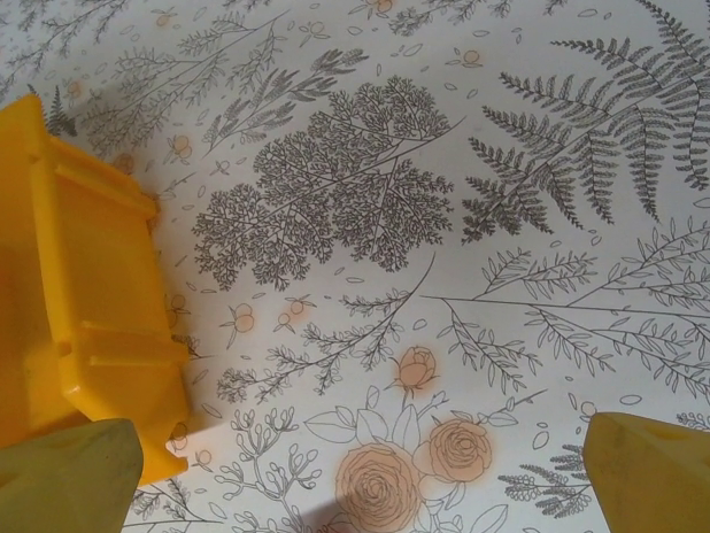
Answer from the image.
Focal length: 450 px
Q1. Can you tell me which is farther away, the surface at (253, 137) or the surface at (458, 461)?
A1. surface at (253, 137)

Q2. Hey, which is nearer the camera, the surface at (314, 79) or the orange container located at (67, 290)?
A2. orange container located at (67, 290)

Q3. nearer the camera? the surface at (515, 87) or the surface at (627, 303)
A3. surface at (627, 303)

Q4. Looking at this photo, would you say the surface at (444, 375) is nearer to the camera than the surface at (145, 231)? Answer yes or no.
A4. yes

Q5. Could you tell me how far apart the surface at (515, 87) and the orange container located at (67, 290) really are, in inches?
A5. 8.7

